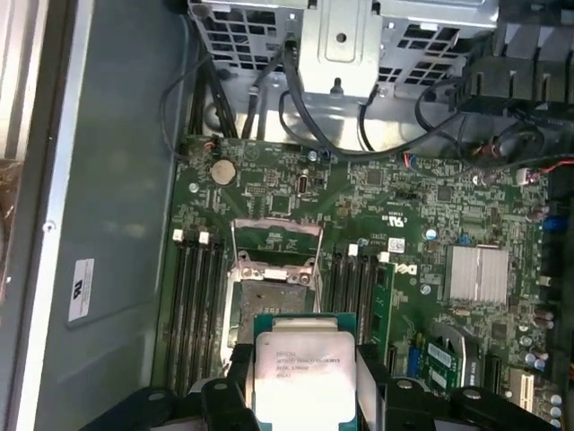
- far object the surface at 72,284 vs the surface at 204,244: the surface at 204,244
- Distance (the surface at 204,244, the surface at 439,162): 7.9 inches
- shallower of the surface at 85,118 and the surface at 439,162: the surface at 85,118
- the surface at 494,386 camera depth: 10.7 inches
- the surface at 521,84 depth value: 8.6 inches
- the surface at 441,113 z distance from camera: 12.1 inches
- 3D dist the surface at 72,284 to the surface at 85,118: 3.2 inches
